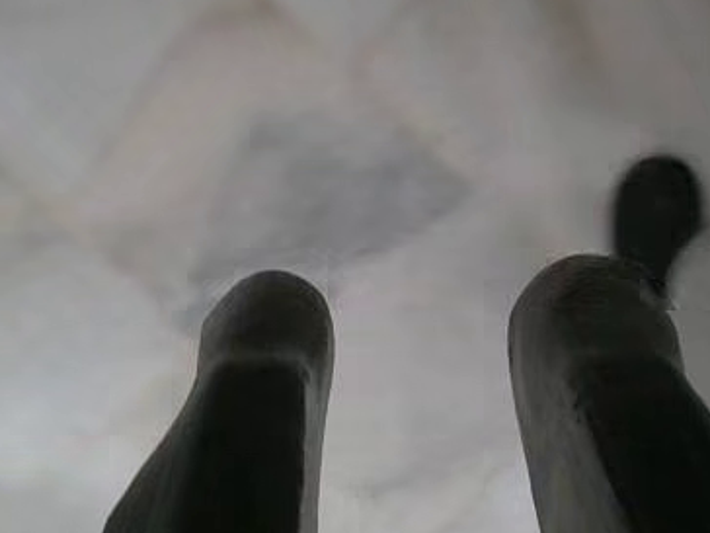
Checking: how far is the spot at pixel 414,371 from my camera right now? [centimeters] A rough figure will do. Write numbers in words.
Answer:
Sixty-two centimetres
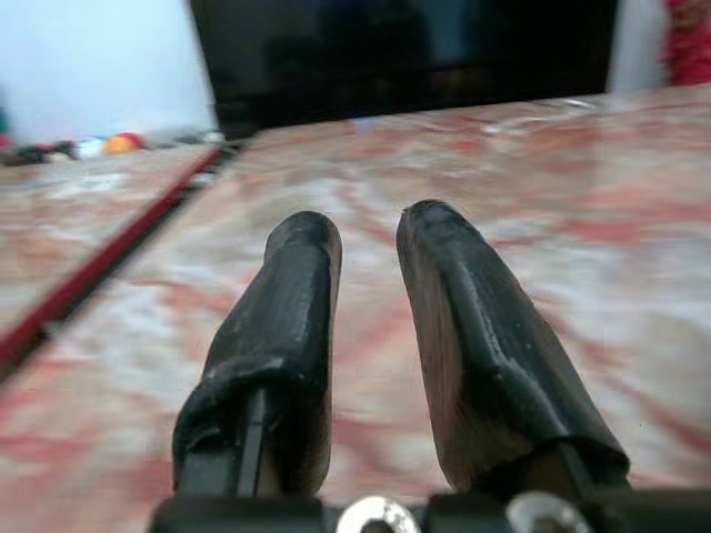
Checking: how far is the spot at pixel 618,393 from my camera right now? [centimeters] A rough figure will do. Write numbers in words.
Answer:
Twenty-one centimetres
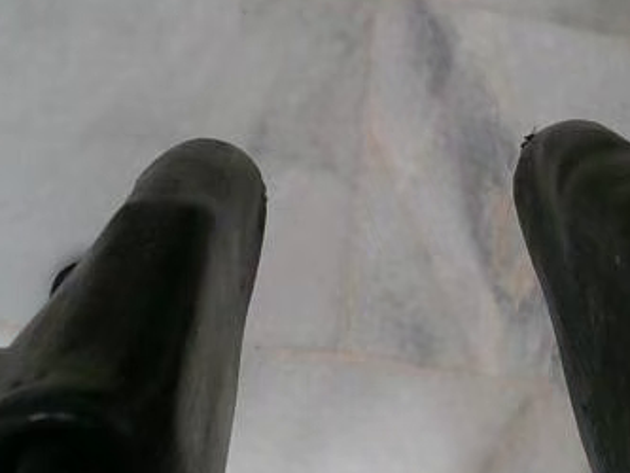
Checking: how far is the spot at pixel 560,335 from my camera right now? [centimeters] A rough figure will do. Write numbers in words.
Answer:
Nine centimetres
